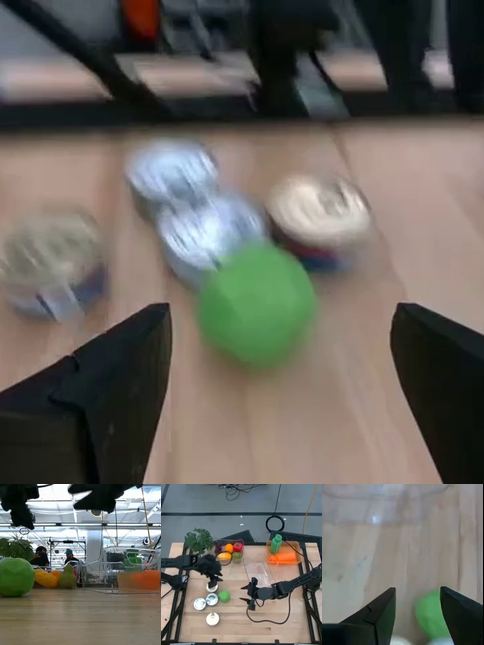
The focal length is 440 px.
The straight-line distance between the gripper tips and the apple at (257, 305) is 6 inches.
